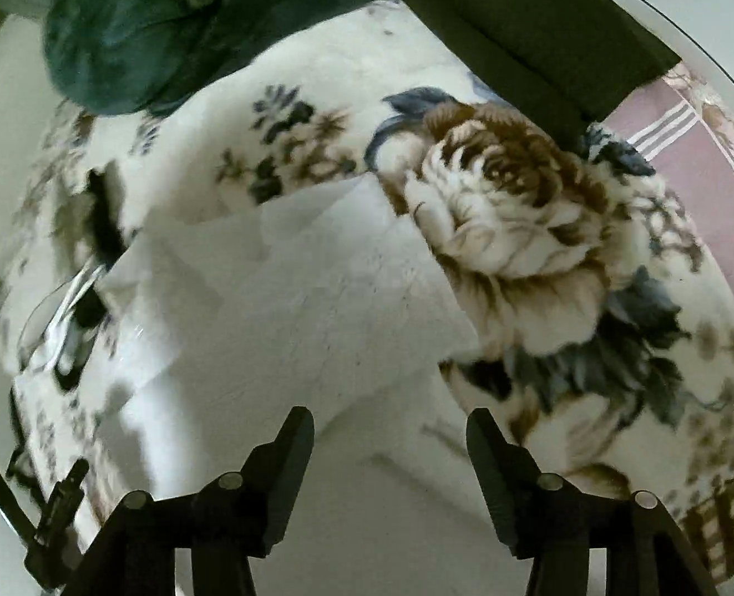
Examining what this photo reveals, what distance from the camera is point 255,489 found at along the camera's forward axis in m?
0.071

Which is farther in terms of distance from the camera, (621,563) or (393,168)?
(393,168)

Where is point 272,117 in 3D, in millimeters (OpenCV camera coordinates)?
(-87, -164, 269)

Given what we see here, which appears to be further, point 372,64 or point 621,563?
point 372,64

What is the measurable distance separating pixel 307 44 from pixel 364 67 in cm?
8.7

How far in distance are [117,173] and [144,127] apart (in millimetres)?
78

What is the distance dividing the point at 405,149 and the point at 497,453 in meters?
0.198

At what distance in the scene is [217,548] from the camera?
0.168ft

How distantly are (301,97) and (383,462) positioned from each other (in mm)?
290

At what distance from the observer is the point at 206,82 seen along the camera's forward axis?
32.3cm

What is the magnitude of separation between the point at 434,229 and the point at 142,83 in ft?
1.504

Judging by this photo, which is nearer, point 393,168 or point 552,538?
point 552,538

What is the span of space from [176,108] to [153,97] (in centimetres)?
6.6

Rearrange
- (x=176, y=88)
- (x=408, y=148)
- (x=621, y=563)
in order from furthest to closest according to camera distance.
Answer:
(x=176, y=88), (x=408, y=148), (x=621, y=563)

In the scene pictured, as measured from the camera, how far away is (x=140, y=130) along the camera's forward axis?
37.7 cm

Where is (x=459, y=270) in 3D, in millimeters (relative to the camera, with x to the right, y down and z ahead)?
(53, -17, 192)

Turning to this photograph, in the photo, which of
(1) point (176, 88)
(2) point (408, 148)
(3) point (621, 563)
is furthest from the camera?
(1) point (176, 88)

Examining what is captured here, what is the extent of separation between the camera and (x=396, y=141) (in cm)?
22.1

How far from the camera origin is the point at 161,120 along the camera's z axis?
35.4 centimetres

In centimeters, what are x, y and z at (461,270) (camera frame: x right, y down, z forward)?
(5.4, -1.6, 19.2)

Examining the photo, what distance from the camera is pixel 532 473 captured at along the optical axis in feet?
0.238

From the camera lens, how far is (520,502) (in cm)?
6.5

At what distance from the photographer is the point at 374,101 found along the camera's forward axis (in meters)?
0.234
